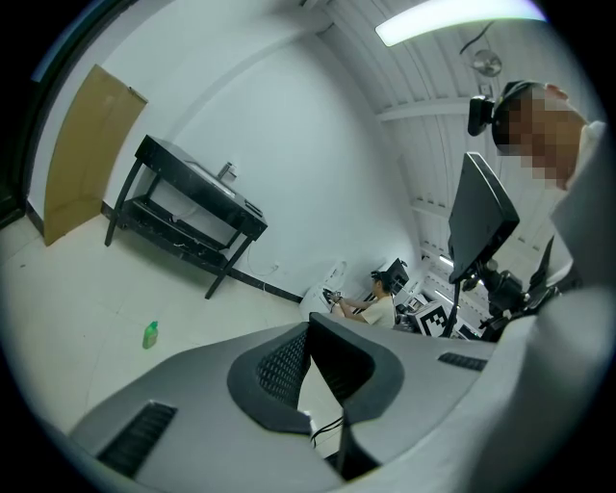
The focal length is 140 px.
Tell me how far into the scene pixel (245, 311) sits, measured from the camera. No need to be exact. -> It's roughly 1.3 m from the lens.
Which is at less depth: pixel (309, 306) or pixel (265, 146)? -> Pixel (265, 146) sits closer.
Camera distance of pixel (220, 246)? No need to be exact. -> That's 1.2 m.
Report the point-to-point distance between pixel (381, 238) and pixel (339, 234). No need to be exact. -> My estimate is 1.0 m.
